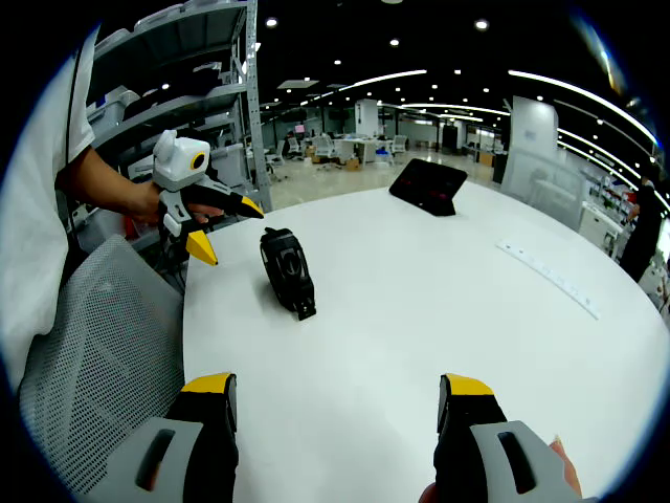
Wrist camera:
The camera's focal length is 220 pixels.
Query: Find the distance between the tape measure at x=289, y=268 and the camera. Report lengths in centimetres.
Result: Depth: 25.1 centimetres.
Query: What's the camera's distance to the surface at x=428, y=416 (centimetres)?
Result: Maybe 15.2 centimetres.
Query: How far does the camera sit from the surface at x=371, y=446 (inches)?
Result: I'd estimate 5.3 inches.
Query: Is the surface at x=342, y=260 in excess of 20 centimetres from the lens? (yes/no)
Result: yes
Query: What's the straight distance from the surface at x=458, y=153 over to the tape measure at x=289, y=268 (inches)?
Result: Roughly 255.7 inches.
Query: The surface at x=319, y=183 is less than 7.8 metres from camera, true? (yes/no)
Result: yes
